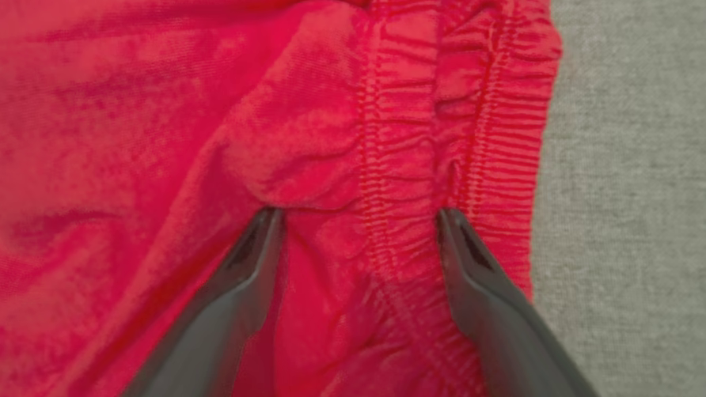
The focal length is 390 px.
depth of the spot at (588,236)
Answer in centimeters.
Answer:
The camera is separated from the spot at (588,236) by 9.2 centimeters.
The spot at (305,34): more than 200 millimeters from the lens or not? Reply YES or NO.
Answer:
NO
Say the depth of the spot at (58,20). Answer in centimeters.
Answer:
Measured from the camera, the spot at (58,20) is 8.1 centimeters away.
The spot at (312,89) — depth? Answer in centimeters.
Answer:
Relative to the camera, the spot at (312,89) sits at a depth of 9.1 centimeters.
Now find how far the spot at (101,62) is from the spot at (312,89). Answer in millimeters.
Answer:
Straight-line distance, the spot at (312,89) to the spot at (101,62): 47 millimeters.
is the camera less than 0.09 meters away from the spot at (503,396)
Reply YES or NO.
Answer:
YES
